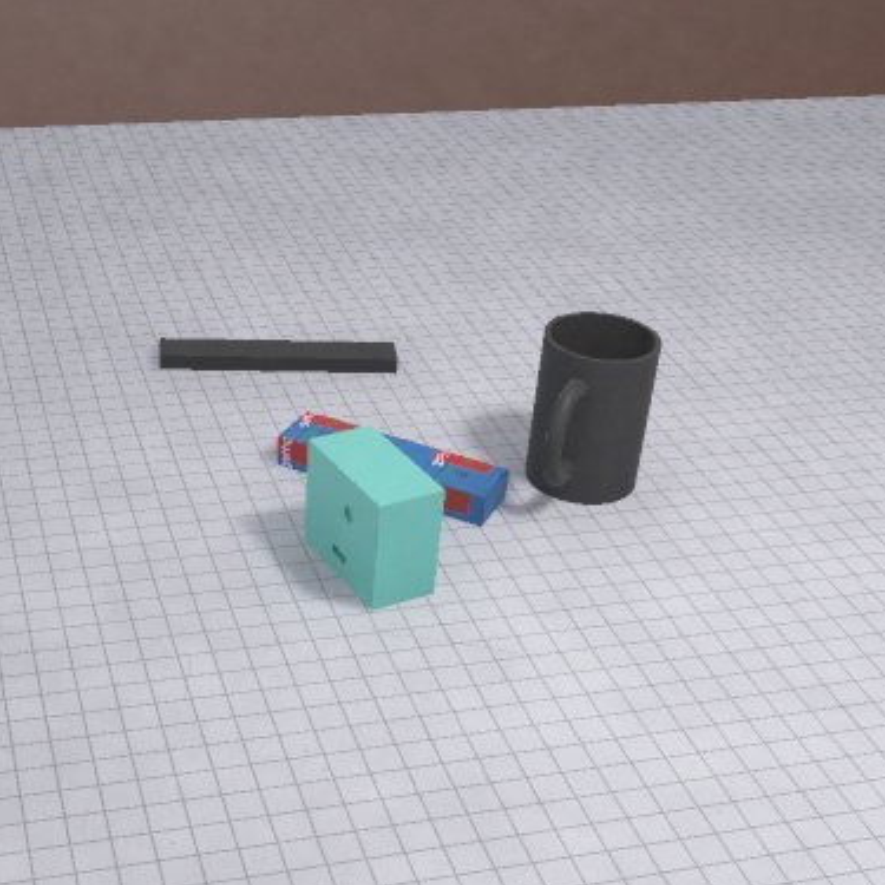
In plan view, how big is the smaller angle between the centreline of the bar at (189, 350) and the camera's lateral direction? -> Roughly 7°
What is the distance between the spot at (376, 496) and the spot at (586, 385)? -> Roughly 162 millimeters
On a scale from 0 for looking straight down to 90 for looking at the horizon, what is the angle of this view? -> Roughly 61°
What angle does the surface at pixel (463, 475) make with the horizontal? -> Roughly 1°
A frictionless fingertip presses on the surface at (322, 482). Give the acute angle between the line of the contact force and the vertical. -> Roughly 90°
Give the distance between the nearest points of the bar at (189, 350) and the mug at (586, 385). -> Roughly 131 millimeters
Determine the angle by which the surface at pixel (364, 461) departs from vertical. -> Roughly 90°
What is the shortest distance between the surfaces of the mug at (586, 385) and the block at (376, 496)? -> Roughly 88 millimeters
